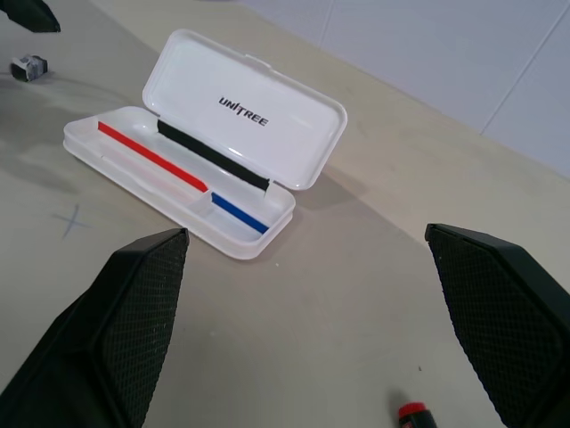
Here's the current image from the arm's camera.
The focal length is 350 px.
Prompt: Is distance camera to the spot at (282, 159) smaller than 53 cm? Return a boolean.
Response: True

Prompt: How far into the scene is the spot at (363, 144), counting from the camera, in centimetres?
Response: 48.4 cm.

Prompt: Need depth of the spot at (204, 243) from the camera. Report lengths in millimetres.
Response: 271 mm.

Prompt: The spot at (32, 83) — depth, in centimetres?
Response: 37.4 cm.

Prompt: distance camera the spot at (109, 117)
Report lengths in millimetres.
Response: 323 mm.

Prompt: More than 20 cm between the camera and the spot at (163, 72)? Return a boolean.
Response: True

